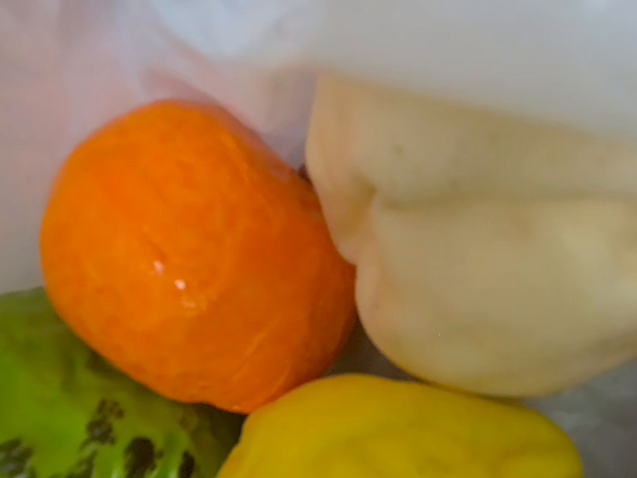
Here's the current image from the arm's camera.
Prompt: Find the orange fruit. Give the pixel, then the depth in millimetres.
Response: (192, 256), 78 millimetres

Prompt: Please report the distance between the lens and the spot at (49, 343). Answer in millimetres. Tell me briefly.
Response: Approximately 91 millimetres.

